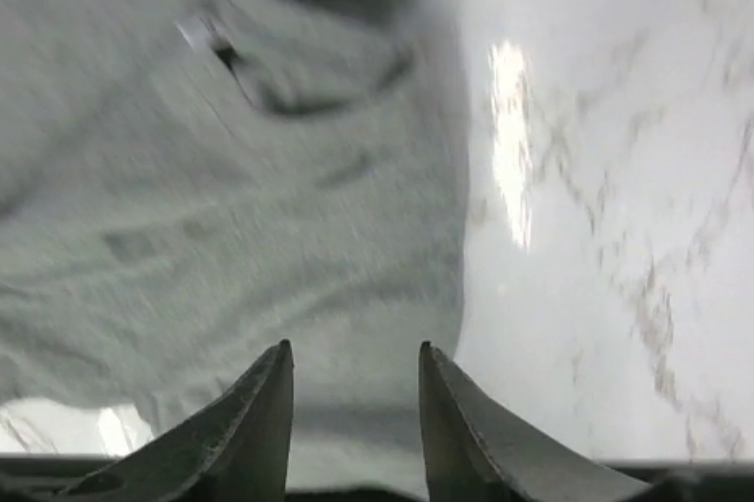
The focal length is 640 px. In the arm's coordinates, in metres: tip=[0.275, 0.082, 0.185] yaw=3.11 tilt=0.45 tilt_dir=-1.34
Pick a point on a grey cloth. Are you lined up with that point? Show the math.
Grey cloth: pixel (107, 198)
Going straight down, the gripper lands at: (402, 162)
Error right in the image ~ -0.156 m
Error up in the image ~ -0.024 m
Image right, in the arm's axes = (cos(yaw), sin(yaw)) = (cos(3.11), sin(3.11)) = (-1.000, 0.032)
Image up, in the arm's axes = (-sin(yaw), cos(yaw)) = (-0.032, -1.000)
Move = error right * image right + error up * image up = -0.156 * (-1.000, 0.032) + (-0.024) * (-0.032, -1.000) = (0.157, 0.019) m
Goal = tip + move = (0.275, 0.082) + (0.157, 0.019) = (0.432, 0.101) m
Distance to move = sqrt(0.157**2 + 0.019**2) = 0.158 m
Lined up (within 0.02 m)? 0.158 >= 0.02, so no
